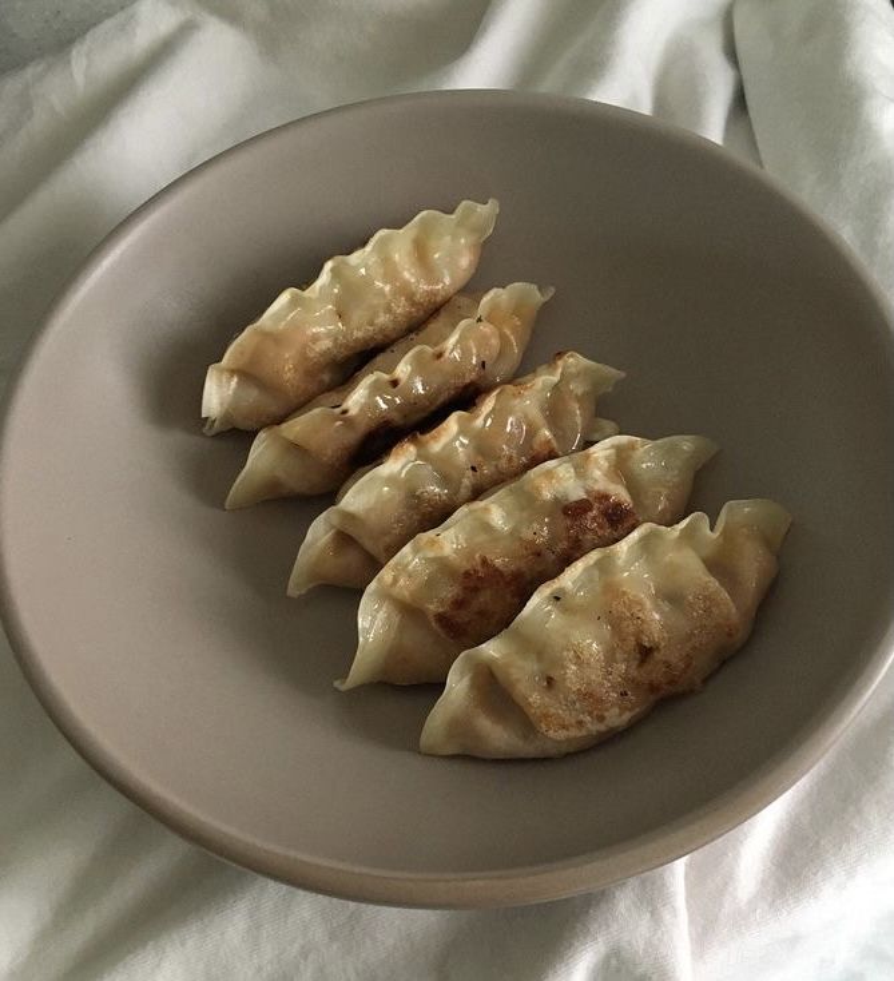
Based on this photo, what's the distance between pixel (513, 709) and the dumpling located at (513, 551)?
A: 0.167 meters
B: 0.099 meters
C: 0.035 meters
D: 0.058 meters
C: 0.035 meters
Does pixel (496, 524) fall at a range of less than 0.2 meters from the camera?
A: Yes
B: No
B: No
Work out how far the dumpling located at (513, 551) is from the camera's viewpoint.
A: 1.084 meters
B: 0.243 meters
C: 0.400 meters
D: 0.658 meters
C: 0.400 meters
